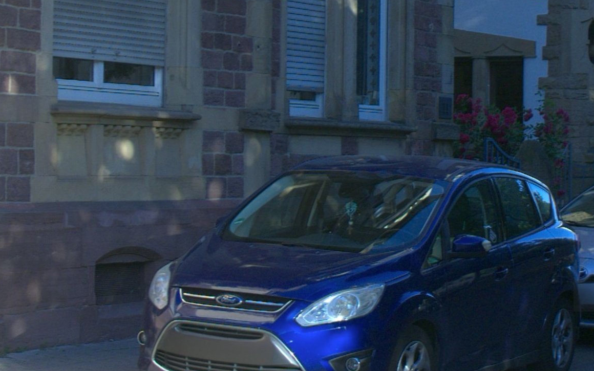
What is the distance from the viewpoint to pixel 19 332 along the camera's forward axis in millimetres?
12769

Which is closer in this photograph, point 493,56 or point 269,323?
point 269,323

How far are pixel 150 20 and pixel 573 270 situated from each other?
13.3 ft

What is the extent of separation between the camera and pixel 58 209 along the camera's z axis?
1323 centimetres

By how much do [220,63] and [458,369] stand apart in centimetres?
468

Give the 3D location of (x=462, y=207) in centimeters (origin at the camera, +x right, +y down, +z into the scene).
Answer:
(107, 14, 1144)

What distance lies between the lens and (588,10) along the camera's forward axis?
24.3 metres

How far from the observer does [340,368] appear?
1021cm

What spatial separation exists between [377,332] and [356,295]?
33 centimetres

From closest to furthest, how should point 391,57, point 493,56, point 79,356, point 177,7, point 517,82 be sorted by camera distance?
point 79,356
point 177,7
point 391,57
point 493,56
point 517,82

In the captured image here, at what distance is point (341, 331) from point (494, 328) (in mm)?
1641

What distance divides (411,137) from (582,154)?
6.29 m

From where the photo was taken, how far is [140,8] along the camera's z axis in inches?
565

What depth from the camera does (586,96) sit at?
79.7 feet

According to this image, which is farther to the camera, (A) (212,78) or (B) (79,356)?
(A) (212,78)

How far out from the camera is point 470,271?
11267 mm

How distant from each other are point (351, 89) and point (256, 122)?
2.33 meters

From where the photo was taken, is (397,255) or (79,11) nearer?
(397,255)

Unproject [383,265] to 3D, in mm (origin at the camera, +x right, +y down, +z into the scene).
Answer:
(534, 493, 10922)

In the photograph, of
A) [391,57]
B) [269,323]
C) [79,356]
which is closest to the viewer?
[269,323]

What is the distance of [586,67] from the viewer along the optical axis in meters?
24.3

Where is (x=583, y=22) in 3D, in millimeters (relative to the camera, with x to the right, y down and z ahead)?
(3945, -2236, 24277)

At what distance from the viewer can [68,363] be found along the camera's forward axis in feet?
42.5
